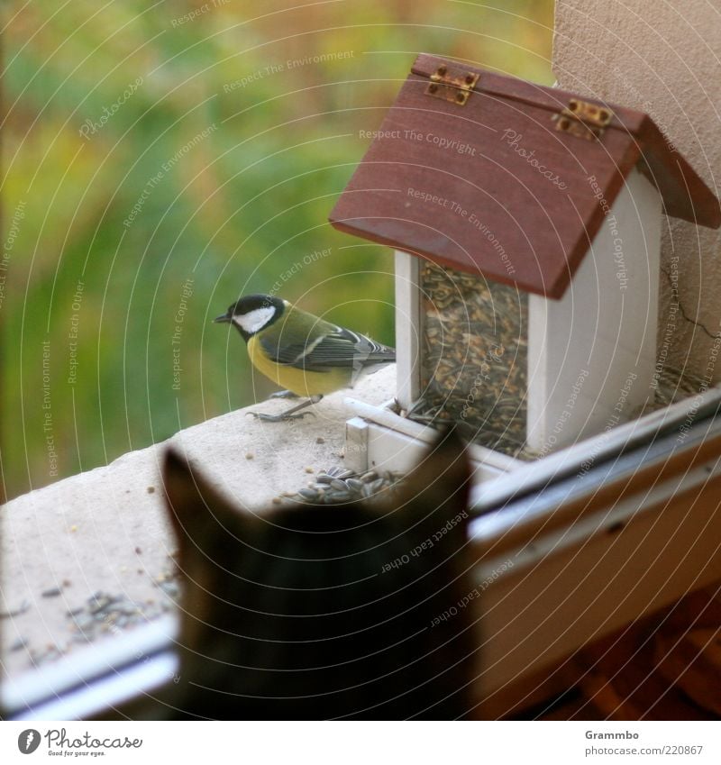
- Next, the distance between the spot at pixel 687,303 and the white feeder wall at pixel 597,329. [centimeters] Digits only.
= 14.8
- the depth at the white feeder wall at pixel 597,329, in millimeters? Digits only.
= 1182
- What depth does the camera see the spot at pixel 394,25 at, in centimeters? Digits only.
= 116.6
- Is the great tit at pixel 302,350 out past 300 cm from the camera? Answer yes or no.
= No
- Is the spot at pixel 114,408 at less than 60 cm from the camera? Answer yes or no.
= No
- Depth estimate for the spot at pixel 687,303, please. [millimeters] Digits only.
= 1298
